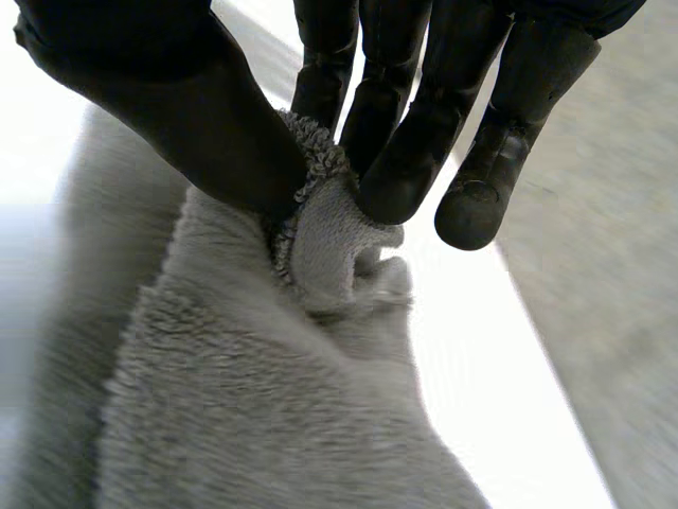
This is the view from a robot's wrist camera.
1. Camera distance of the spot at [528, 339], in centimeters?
53.4 centimeters.
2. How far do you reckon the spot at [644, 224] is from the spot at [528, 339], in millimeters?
206 millimeters.
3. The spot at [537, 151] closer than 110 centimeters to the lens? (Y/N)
Y.
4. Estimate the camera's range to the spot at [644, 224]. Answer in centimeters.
52.2 centimeters.
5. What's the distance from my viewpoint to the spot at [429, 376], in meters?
0.321 meters.
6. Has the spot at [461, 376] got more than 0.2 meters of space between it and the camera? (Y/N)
Y.
